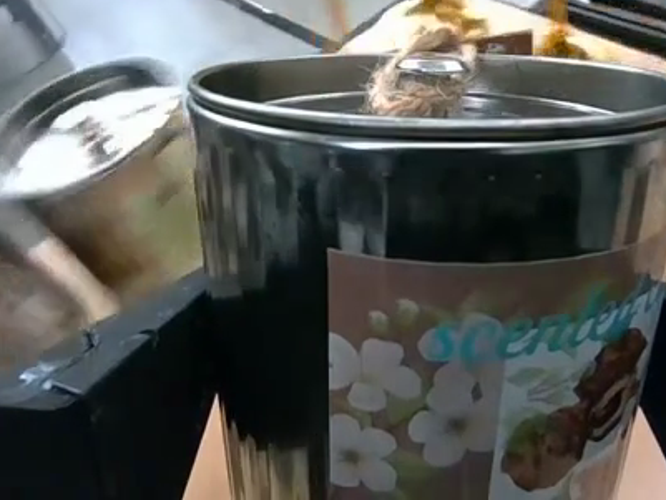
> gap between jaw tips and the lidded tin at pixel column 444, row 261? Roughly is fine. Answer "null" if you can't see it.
5 cm
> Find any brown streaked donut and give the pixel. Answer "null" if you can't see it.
null
